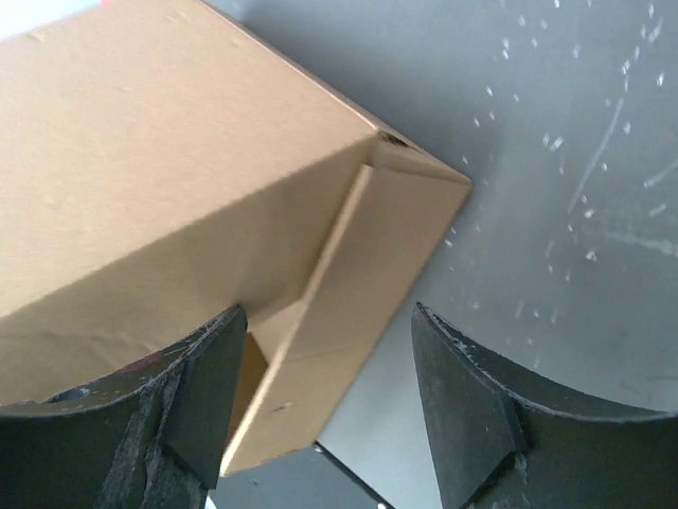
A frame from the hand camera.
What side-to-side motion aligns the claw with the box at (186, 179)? left: 43 mm
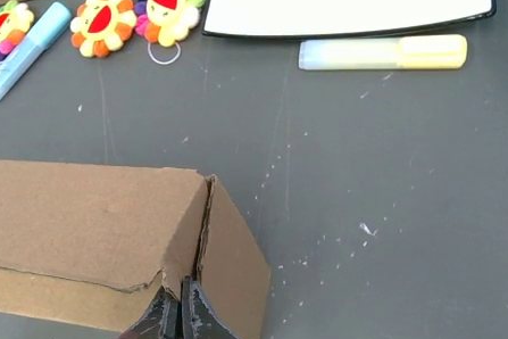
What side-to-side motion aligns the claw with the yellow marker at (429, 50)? right: 174 mm
